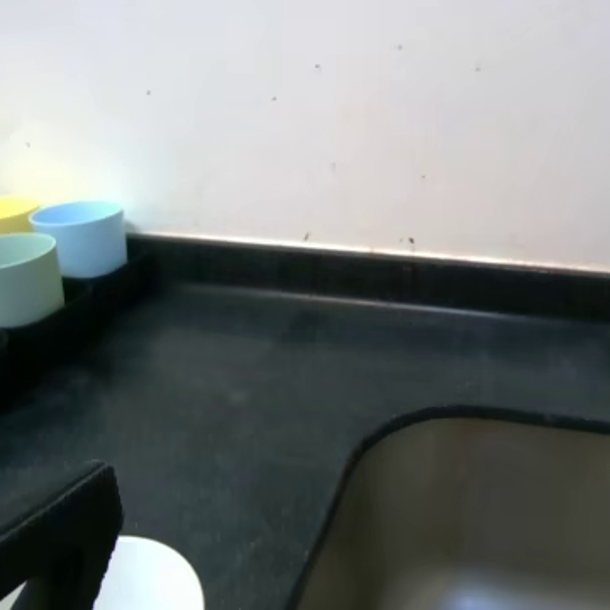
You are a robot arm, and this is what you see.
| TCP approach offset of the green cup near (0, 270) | 280 millimeters |
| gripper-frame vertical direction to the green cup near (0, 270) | down |
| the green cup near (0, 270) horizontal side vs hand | left |
